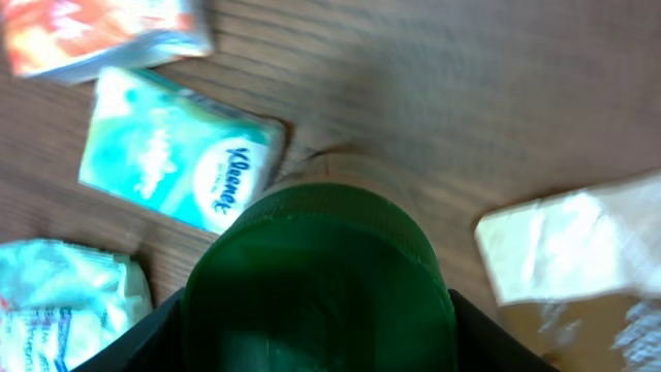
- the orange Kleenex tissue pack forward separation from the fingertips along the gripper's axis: 65 mm
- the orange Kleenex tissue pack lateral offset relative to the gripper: left by 98 mm
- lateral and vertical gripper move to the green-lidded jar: left by 2 mm / up by 27 mm
